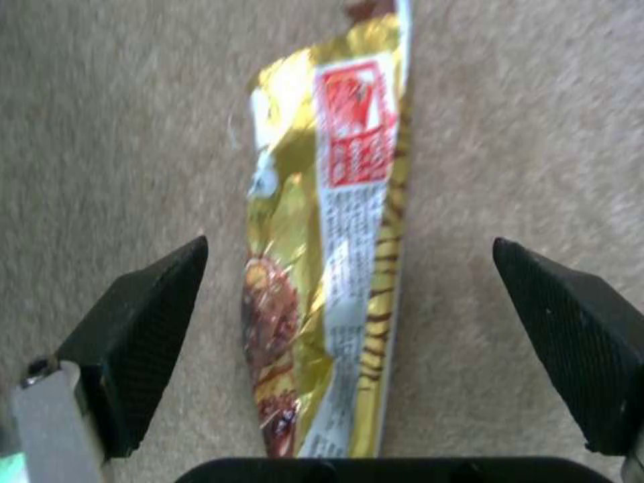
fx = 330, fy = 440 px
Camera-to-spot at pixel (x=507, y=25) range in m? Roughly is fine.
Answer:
0.17 m.
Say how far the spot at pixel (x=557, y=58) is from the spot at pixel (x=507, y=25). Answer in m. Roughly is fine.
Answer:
0.03 m.
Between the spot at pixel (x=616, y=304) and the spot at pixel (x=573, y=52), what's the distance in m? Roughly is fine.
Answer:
0.13 m.
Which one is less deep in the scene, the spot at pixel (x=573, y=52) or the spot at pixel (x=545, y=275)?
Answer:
The spot at pixel (x=545, y=275).
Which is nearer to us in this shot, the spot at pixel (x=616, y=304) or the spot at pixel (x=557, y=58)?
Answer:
The spot at pixel (x=616, y=304).
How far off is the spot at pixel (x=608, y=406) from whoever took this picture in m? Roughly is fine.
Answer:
0.07 m.
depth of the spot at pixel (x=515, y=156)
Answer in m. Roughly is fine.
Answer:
0.17 m.
